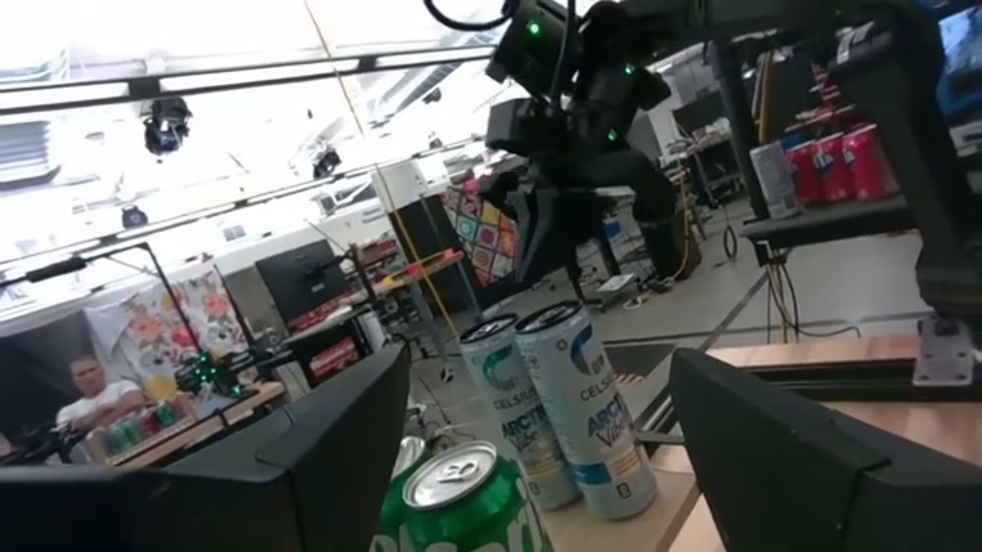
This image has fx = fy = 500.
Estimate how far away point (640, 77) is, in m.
0.407
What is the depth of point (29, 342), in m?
3.277
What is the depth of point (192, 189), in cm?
428.0
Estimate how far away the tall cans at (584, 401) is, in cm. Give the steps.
Real span ≈ 15.7 cm
Endpoints: (545, 309), (633, 516)
Span in pixels = √((633 − 545)² + (516 − 309)²) = 225 px
Distance from the camera = focal length × real span / span in pixels = 500 × 15.7 / 225 = 34.9 cm
